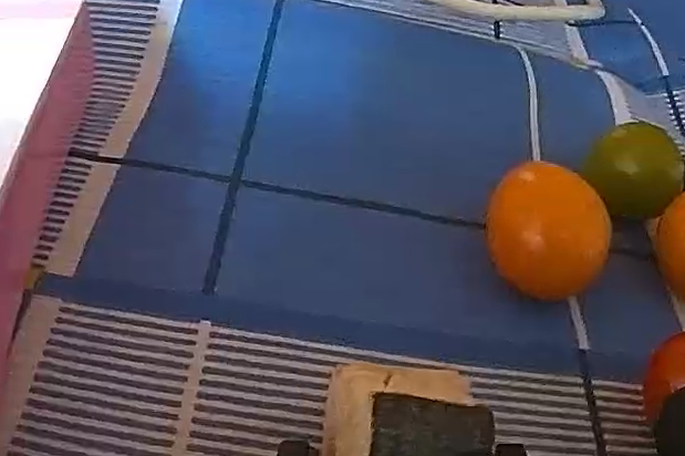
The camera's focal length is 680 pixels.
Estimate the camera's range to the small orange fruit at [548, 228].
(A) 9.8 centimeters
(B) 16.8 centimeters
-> B
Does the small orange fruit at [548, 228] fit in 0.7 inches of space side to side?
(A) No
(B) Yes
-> A
